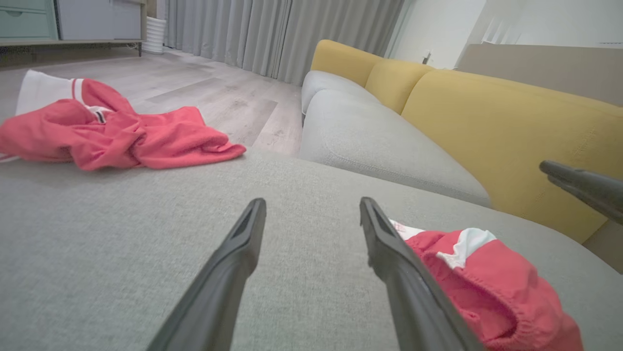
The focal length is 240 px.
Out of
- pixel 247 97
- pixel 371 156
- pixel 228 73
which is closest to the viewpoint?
pixel 371 156

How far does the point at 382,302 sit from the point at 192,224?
18.9 centimetres

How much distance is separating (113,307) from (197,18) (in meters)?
3.987

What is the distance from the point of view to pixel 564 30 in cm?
120.2

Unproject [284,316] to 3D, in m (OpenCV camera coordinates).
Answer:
(-0.021, 0.098, 0.178)

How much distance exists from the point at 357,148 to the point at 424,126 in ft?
2.688

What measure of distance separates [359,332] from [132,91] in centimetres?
191.6

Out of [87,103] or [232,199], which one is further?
[87,103]

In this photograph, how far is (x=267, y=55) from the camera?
330.2cm

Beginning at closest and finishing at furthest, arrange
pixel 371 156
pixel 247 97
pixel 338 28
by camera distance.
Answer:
pixel 371 156 < pixel 247 97 < pixel 338 28

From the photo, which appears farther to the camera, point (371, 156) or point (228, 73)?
point (228, 73)

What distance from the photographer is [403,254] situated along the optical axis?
7.5cm

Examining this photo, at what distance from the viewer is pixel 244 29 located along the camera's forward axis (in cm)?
315.1

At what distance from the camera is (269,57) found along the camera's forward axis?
130.57 inches

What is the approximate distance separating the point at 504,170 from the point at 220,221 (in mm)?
872

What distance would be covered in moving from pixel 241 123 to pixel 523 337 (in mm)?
1595

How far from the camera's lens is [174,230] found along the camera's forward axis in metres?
0.215

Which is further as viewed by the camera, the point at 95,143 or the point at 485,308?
the point at 95,143

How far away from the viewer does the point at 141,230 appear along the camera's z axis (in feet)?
0.674

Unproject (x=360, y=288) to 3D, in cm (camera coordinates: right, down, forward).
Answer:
(4.4, 9.3, 21.5)

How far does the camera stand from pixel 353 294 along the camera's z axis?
0.682ft

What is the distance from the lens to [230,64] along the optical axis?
11.014ft

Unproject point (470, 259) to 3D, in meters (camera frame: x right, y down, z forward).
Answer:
(0.158, 0.073, 0.232)
